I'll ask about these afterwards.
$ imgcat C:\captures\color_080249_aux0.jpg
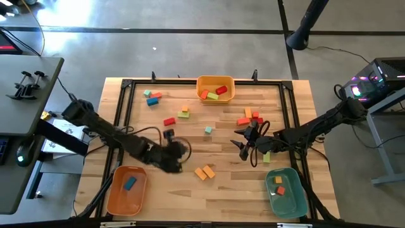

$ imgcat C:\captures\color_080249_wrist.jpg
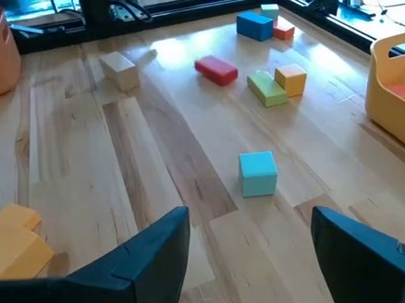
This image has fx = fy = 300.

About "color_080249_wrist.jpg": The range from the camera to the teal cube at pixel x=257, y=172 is 10.2 inches.
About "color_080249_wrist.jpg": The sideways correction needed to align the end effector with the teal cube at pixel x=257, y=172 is 0.6 inches to the right.
